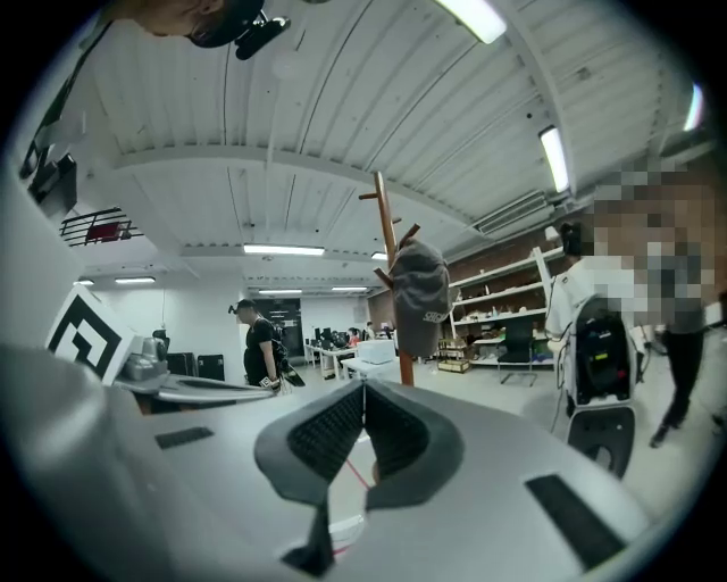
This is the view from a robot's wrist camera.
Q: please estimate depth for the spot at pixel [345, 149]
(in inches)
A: The camera is 56.0 in from the spot at pixel [345, 149].
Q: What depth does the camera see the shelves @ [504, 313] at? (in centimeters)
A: I'd estimate 271.4 cm.
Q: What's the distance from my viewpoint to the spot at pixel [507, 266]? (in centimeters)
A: 265.0 cm or so.
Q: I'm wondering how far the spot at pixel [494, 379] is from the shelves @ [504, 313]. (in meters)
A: Roughly 1.234 m.
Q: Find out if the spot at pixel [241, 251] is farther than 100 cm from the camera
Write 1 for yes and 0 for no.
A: 1
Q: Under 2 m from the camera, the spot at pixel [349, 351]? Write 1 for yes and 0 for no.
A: 0
